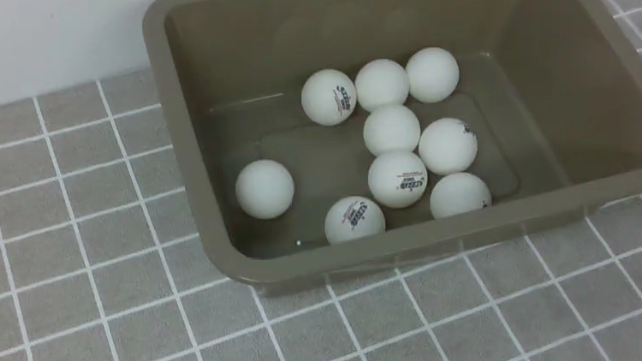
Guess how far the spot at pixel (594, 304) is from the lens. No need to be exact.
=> about 52 centimetres
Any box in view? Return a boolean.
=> true
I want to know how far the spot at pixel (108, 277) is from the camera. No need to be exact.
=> about 49 centimetres
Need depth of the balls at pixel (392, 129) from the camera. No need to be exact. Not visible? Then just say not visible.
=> about 55 centimetres
